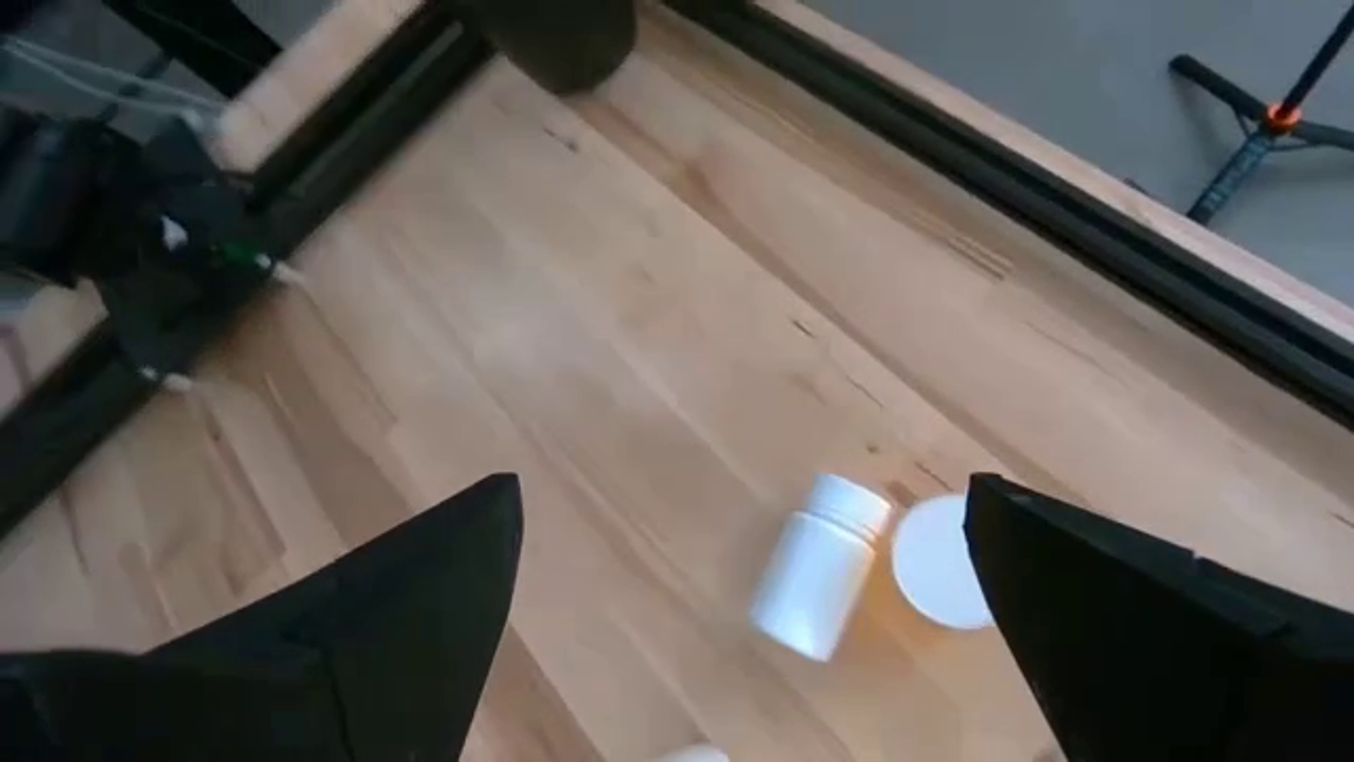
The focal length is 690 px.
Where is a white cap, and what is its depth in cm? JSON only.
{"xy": [944, 559], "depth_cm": 23.6}
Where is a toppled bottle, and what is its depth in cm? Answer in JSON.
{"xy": [821, 561], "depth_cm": 27.5}
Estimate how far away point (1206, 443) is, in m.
0.278
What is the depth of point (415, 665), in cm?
7.3
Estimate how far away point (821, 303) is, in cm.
35.1
